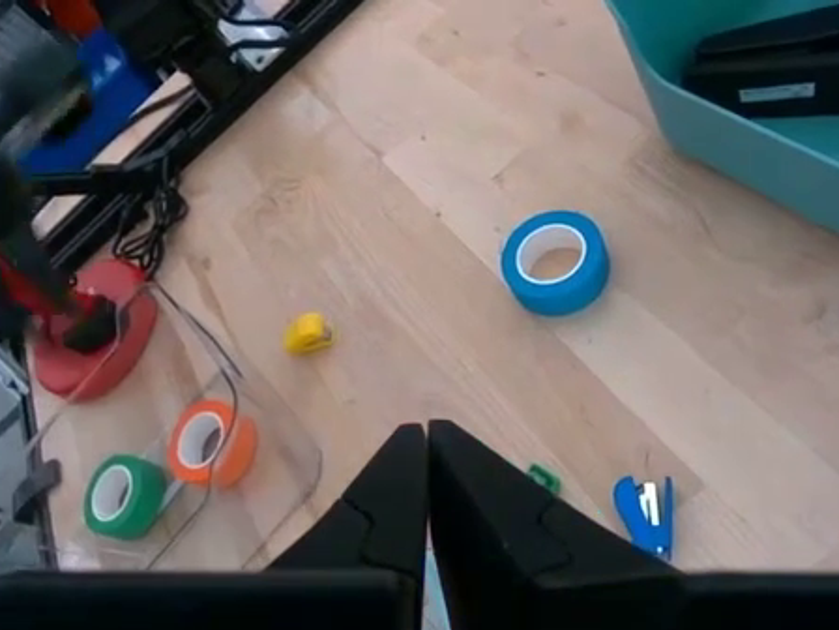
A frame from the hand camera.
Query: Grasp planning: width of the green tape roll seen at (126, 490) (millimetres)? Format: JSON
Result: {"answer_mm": 58}
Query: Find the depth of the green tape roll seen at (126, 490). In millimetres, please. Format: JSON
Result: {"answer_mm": 461}
